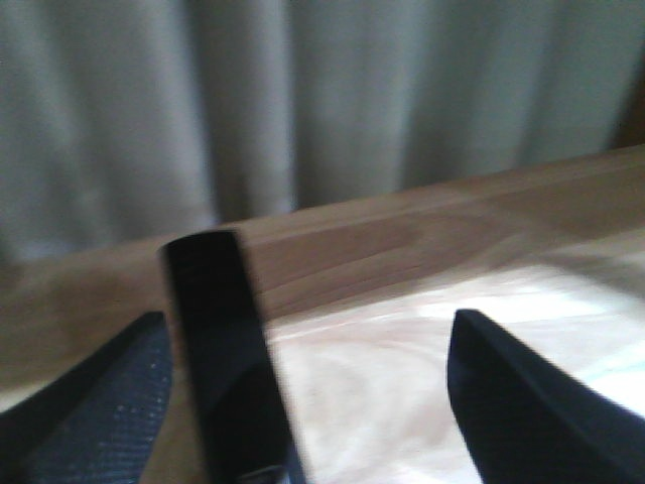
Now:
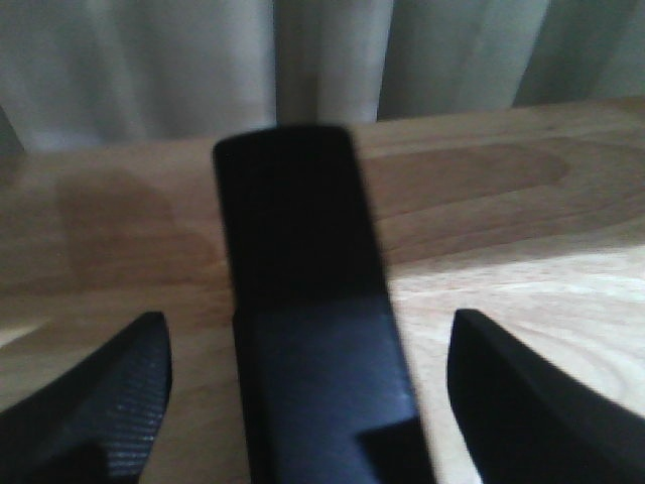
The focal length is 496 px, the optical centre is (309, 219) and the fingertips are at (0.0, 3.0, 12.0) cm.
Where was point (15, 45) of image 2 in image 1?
[8, 180]
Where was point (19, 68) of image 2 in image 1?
[11, 196]
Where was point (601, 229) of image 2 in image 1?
[437, 273]
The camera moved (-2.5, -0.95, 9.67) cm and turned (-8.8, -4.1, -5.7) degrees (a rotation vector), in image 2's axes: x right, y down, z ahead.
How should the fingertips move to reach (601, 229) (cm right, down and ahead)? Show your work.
Same point in image 1: (437, 273)
Lens distortion: small
With the camera's turn undone = (437, 273) rotated by (8.8, 4.1, 5.7) degrees = (472, 211)
Disparity in x = 472 - 601 = -129 px
Pixels from centre = 472 - 309 = 163 px
Depth = (focal length * move right - pixels from centre * move ahead) / disparity = (496 * (-2.5) - 163 * 9.67) / (-129) = (-1240 - 1576.21) / (-129) = -2816.21 / (-129) = 21.8 cm
Right of the camera = (x - centre x) * depth / focal length = (601 - 309) * 21.8 / 496 = 12.8 cm
Down from the camera = (y - centre y) * depth / focal length = (229 - 219) * 21.8 / 496 = 0.4 cm
From the fingertips = (right, down, depth) - fingertips = (12.8, 0.4, 21.8) - (0.0, 3.0, 12.0) = (12.8, -2.6, 9.8) cm
Is that point where the fingertips would close? no
